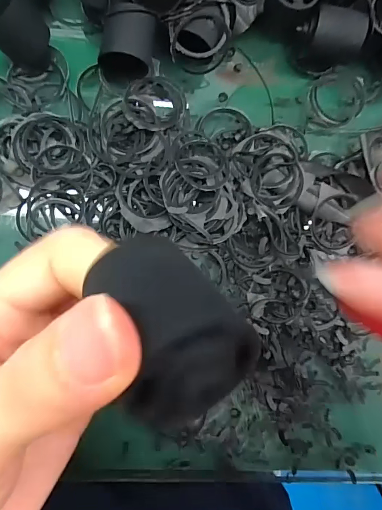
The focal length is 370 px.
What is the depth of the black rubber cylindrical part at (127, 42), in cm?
22.0
